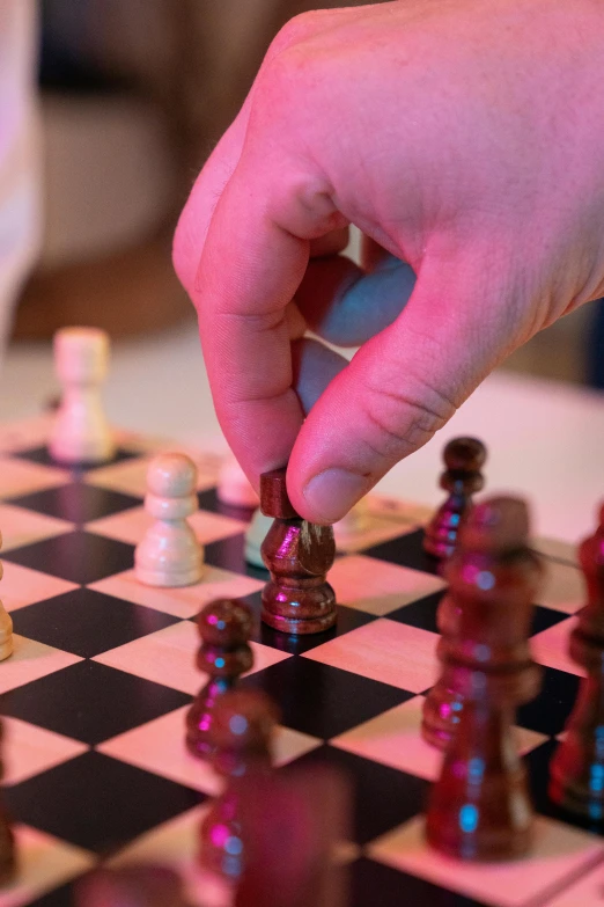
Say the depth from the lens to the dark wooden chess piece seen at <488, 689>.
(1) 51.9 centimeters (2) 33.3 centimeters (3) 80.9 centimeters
2
